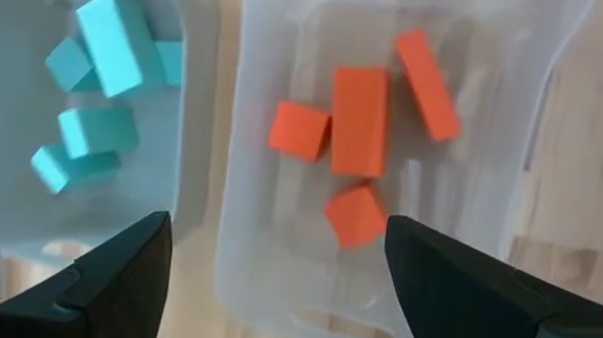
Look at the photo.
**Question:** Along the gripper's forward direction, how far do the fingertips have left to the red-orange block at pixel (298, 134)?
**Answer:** That'd be 5.6 inches.

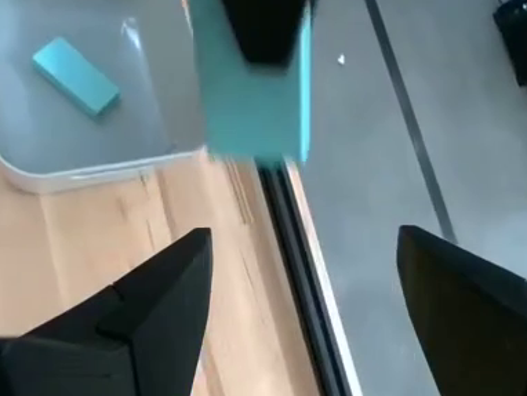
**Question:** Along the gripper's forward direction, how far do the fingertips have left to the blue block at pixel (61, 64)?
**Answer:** That'd be 9.8 inches.

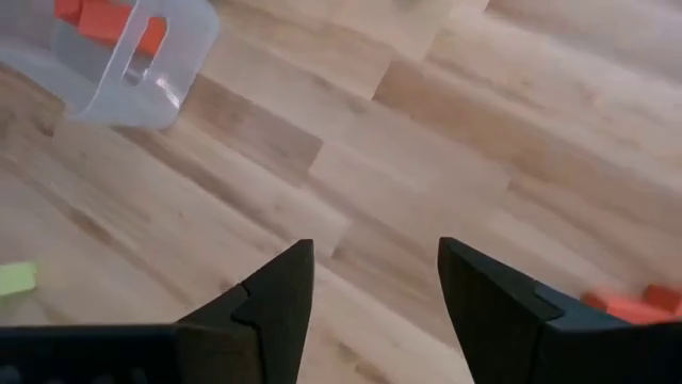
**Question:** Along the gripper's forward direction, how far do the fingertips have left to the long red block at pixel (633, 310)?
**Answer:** That'd be 2.6 inches.

